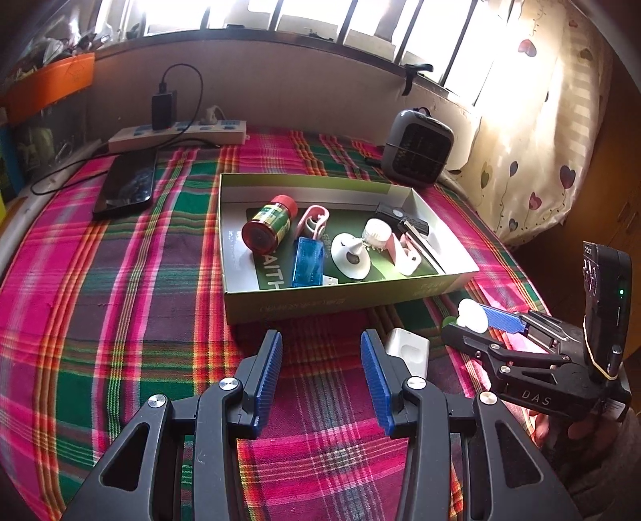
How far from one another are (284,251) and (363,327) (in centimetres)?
9.1

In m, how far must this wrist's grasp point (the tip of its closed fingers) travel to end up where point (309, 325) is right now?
0.041

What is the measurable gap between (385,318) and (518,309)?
225 mm

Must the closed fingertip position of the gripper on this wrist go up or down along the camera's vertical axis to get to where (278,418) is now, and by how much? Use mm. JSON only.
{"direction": "down", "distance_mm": 49}

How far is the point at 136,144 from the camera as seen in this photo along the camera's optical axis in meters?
0.279

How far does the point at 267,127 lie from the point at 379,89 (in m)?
0.260

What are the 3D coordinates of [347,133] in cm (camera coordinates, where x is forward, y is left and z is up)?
(49.4, -6.5, 31.4)

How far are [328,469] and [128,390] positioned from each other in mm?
127

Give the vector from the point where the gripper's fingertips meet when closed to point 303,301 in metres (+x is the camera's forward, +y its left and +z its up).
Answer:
(0.023, 0.010, 0.017)

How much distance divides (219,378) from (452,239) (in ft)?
0.853

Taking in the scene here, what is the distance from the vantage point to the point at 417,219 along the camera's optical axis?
0.265 meters

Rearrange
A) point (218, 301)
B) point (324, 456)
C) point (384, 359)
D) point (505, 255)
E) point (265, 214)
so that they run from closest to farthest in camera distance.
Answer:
point (384, 359) < point (324, 456) < point (218, 301) < point (265, 214) < point (505, 255)

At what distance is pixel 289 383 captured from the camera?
0.459 ft

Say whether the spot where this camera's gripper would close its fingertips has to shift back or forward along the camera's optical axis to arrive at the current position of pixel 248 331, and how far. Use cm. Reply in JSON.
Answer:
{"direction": "forward", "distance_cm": 2.5}

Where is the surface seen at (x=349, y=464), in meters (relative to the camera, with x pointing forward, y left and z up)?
(0.112, -0.017, -0.112)

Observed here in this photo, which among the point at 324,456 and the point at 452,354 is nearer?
the point at 324,456

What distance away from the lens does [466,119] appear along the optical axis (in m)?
0.483

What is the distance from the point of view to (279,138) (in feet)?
1.350

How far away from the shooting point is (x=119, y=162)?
0.236m

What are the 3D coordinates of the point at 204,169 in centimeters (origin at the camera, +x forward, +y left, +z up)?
(27.2, 14.7, 13.2)

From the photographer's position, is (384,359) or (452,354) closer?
(384,359)

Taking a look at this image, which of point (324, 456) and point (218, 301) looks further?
point (218, 301)

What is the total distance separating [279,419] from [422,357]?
10.1cm

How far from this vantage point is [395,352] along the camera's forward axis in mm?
150

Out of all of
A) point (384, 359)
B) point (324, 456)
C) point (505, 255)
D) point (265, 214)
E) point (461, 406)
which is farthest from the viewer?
point (505, 255)

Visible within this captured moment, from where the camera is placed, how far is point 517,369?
103 mm

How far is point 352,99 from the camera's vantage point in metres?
0.433
